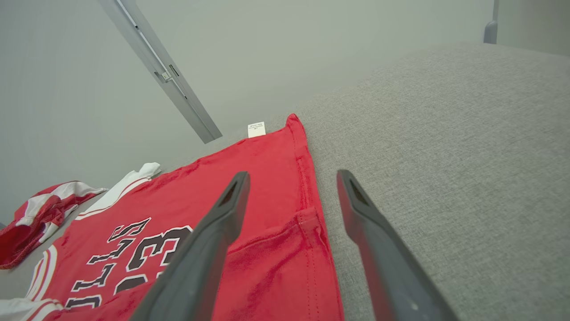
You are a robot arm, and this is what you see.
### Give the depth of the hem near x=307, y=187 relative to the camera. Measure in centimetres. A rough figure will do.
It's roughly 21 cm from the lens.

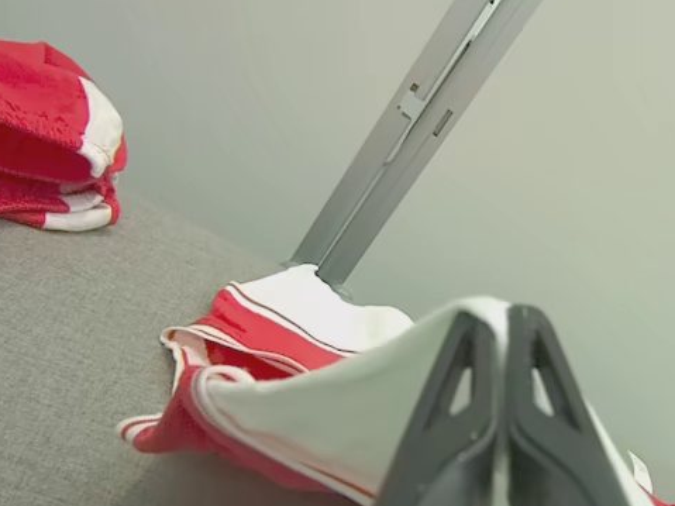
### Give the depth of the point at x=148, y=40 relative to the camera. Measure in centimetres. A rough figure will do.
It's roughly 78 cm from the lens.

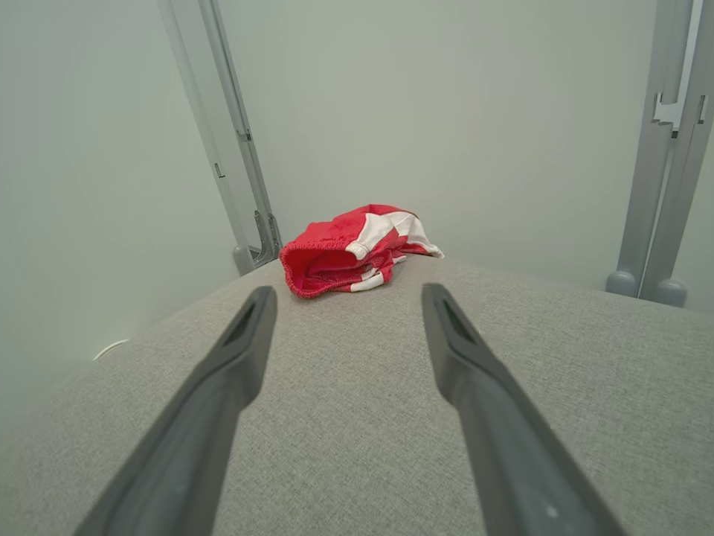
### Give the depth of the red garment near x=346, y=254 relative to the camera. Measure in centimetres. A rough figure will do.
It's roughly 40 cm from the lens.

